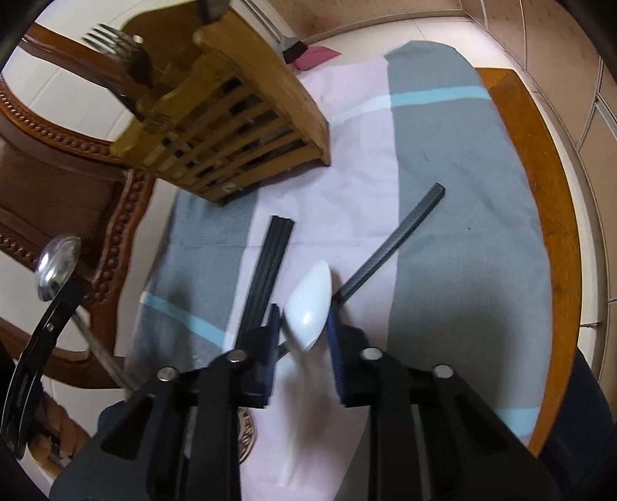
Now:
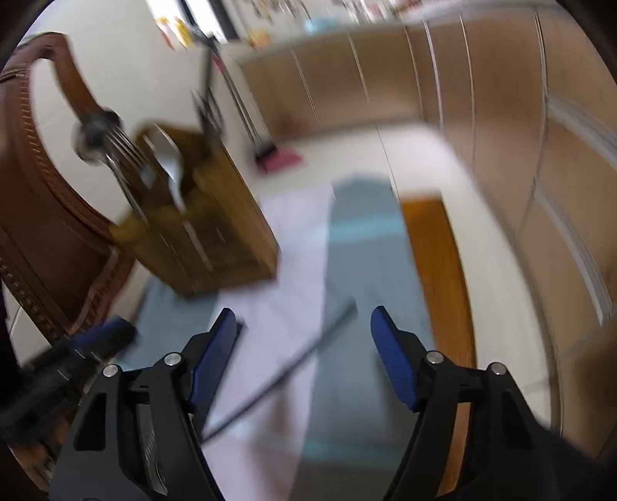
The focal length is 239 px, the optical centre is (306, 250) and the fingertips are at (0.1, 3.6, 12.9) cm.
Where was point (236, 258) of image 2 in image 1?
[275, 142]
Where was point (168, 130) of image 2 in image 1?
[157, 12]
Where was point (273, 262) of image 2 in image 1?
[324, 142]
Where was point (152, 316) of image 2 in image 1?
[183, 235]
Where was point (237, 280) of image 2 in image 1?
[280, 171]
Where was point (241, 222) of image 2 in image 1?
[271, 84]
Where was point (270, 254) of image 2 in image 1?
[319, 132]
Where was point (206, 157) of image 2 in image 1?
[208, 23]
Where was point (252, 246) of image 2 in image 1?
[292, 117]
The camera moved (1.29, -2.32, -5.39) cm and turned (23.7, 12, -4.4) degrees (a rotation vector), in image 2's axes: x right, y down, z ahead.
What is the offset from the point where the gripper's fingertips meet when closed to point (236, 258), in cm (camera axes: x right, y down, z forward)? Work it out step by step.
In image 1: (275, 142)
Lens distortion: too large to triangulate
Estimated depth ≈ 21.4 cm
Right of the camera ≈ -6.5 cm
Down from the camera ≈ 0.8 cm
Offset = (right, down, depth) - fingertips = (-6.5, 0.8, 21.4) - (0.1, 3.6, 12.9) = (-6.6, -2.8, 8.5) cm
Would the fingertips close on that exact spot? no
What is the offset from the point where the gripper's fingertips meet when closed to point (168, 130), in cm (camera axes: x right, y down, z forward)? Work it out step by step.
In image 1: (157, 12)
Lens distortion: too large to triangulate
Estimated depth ≈ 17.2 cm
Right of the camera ≈ -12.7 cm
Down from the camera ≈ -11.1 cm
Offset = (right, down, depth) - fingertips = (-12.7, -11.1, 17.2) - (0.1, 3.6, 12.9) = (-12.8, -14.7, 4.3) cm
Would the fingertips close on that exact spot? no
